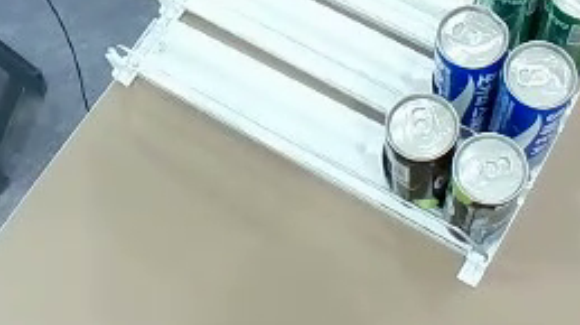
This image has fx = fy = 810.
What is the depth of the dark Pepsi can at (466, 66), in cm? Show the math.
Real size ≈ 4.8 cm
Opposite edges: (434, 60), (500, 73)
Size in pixels = √((500 − 434)² + (73 − 60)²) = 67 px
Depth = focal length × real size ÷ size in pixels = 810 × 4.8 ÷ 67 = 58.0 cm
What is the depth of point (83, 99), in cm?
179.3
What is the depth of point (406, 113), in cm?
55.8
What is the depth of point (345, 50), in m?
0.72
